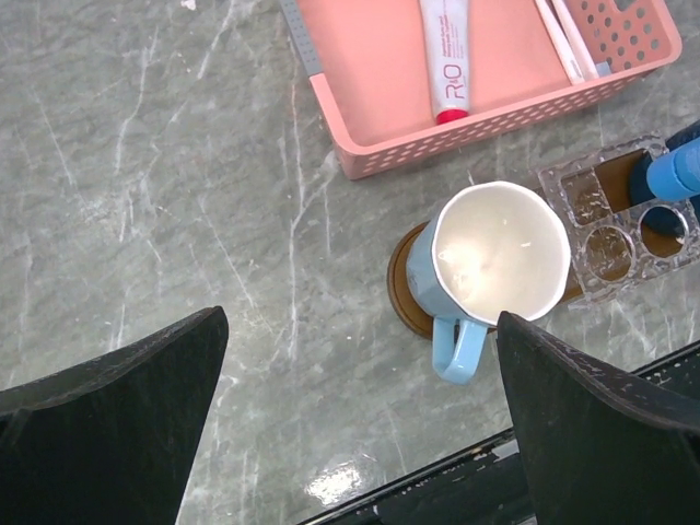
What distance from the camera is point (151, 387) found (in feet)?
0.34

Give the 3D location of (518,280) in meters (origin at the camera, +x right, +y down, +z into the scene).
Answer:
(0.111, 0.012, 0.303)

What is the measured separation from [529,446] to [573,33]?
43.7cm

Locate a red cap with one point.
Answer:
(451, 115)

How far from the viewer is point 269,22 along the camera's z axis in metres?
0.42

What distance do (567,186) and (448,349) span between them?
133mm

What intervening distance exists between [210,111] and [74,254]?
15.6cm

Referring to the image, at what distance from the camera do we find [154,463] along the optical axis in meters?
0.10

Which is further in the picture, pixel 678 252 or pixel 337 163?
pixel 337 163

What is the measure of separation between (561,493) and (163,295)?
339mm

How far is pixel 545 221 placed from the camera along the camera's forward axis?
271mm

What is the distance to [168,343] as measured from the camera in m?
0.11

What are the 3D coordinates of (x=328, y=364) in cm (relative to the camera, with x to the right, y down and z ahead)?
(-1.6, 8.2, 37.8)

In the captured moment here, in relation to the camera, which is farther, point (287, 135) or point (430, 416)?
point (287, 135)

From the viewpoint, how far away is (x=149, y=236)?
38.2cm

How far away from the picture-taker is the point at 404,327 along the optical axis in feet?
1.28

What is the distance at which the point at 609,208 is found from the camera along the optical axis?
1.008 ft
